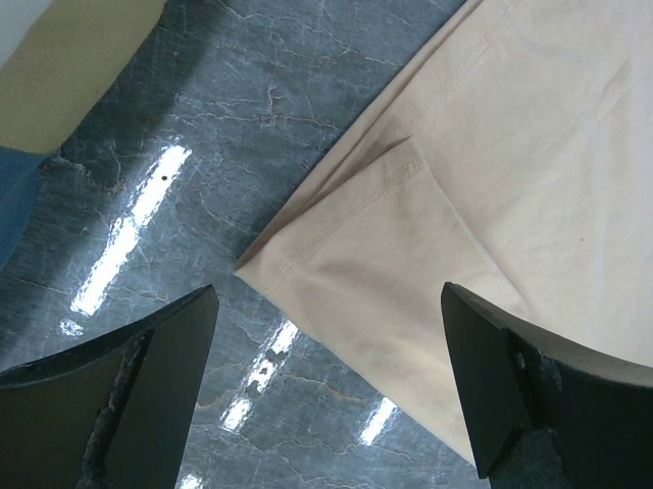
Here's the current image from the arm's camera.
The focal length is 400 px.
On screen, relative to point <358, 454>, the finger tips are higher.
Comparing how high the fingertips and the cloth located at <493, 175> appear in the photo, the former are lower.
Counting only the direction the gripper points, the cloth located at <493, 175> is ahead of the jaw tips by 0.12 m.
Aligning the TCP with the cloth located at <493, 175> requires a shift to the right.
